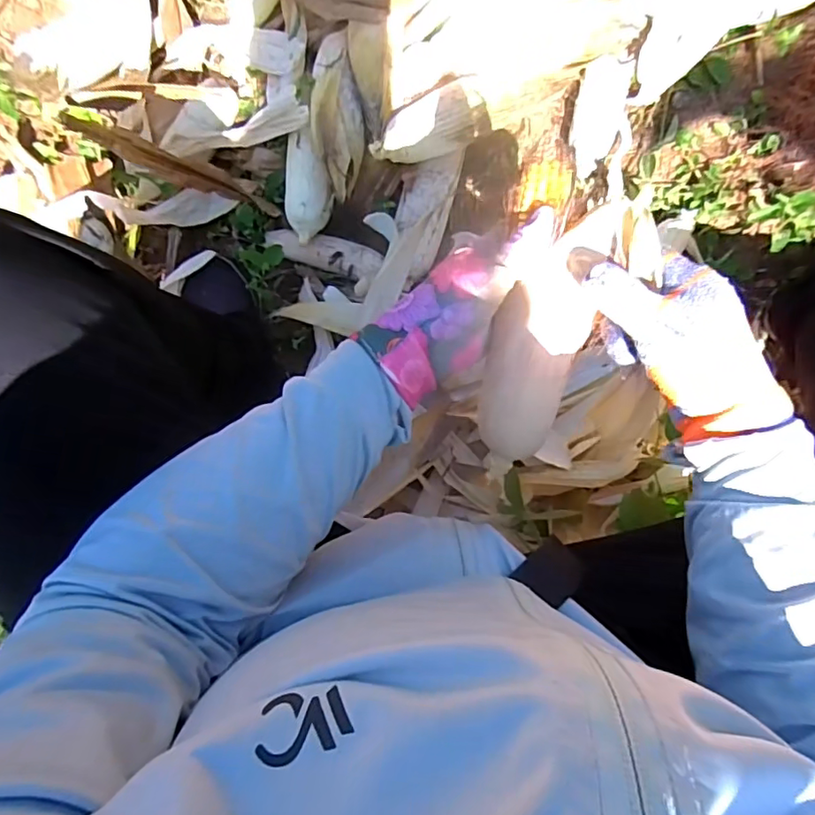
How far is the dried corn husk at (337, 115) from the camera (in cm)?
63.6
